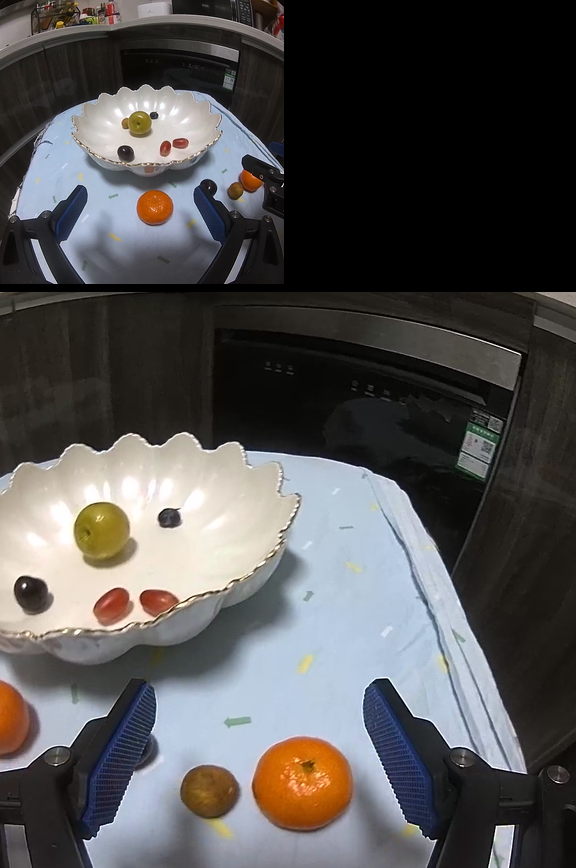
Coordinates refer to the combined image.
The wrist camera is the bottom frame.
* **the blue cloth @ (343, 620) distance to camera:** 26 cm
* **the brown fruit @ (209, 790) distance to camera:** 14 cm
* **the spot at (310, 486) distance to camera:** 41 cm
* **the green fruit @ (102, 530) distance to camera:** 25 cm
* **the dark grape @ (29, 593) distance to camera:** 21 cm
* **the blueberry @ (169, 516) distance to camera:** 31 cm
